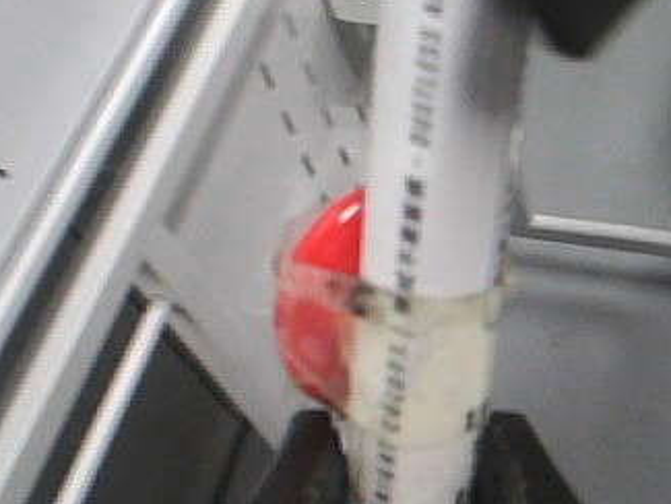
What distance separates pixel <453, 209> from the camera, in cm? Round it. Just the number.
8
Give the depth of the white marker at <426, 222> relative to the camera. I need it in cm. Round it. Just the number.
8
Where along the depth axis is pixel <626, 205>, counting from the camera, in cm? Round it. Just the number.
133
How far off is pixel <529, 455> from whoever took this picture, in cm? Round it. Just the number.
10
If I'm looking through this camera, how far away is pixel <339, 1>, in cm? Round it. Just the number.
63
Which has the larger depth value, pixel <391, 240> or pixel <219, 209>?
pixel <219, 209>
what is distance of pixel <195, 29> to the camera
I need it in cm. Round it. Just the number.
50
